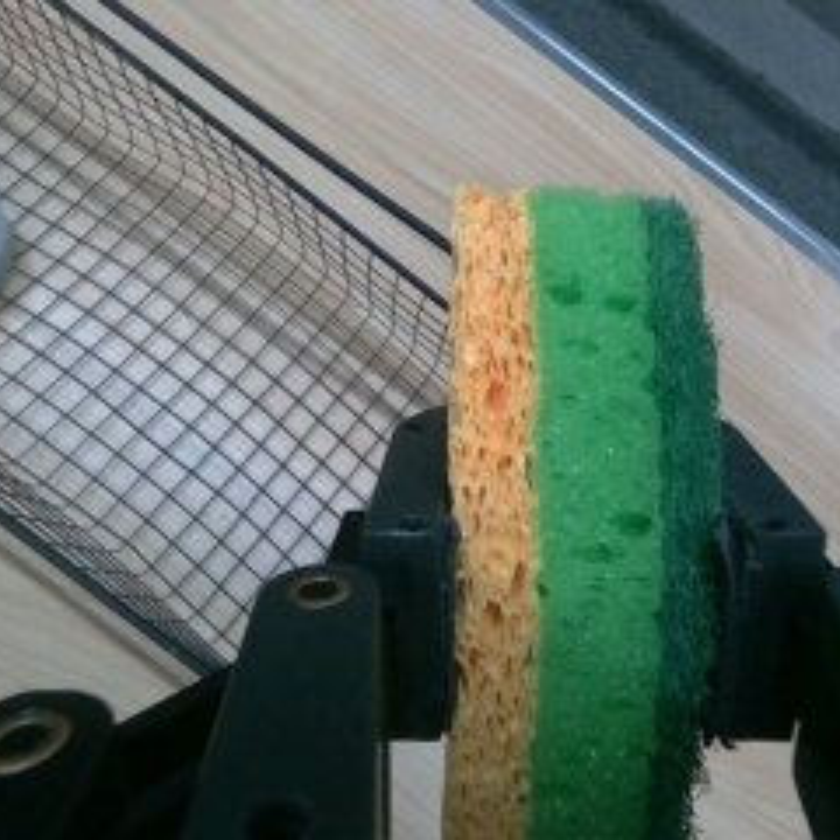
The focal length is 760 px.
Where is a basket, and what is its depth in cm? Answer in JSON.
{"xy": [159, 407], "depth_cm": 31.2}
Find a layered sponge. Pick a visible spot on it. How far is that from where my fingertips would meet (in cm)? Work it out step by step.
Where the fingertips would meet: at (555, 478), depth ≈ 11.2 cm
Layered sponge: at (586, 369), depth ≈ 8.1 cm
Forward = object depth − fingertip depth = 8.1 − 11.2 = -3.1 cm
Right of the fingertips ≈ 0.1 cm
Down from the fingertips ≈ -1.4 cm
Total distance = √(forward² + right² + down²) = √((-3.1)² + 0.1² + (-1.4)²) = 3.4 cm
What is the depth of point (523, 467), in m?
0.079
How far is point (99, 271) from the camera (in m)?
0.322
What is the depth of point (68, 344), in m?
0.311
